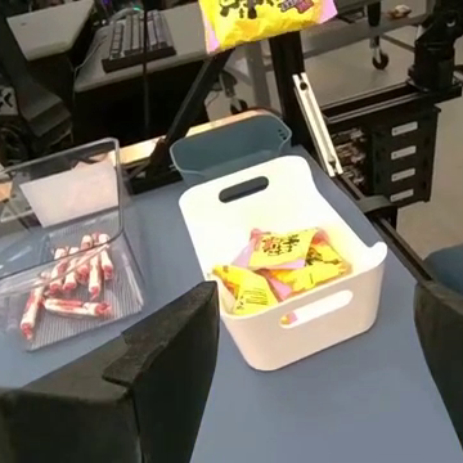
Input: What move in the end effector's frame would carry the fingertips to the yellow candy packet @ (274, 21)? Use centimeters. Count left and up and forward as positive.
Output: [1.3, 8.5, 13.2]
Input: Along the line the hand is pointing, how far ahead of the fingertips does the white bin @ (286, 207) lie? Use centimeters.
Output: 35.0
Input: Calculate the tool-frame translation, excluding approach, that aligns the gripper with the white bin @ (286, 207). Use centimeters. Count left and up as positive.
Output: [0.5, -7.4]
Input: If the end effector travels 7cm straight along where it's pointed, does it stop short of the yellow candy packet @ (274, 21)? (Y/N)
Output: Y
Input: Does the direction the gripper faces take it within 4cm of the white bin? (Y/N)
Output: N
